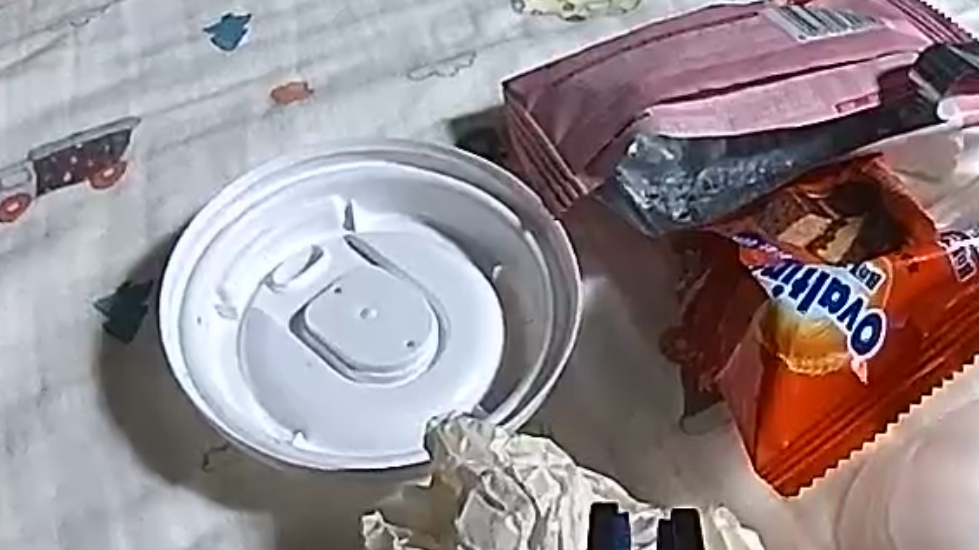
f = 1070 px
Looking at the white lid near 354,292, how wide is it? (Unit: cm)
Around 9.8 cm.
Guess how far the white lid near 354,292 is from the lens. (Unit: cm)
Around 24.8 cm.
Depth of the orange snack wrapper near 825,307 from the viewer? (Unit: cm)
Around 19.7 cm.
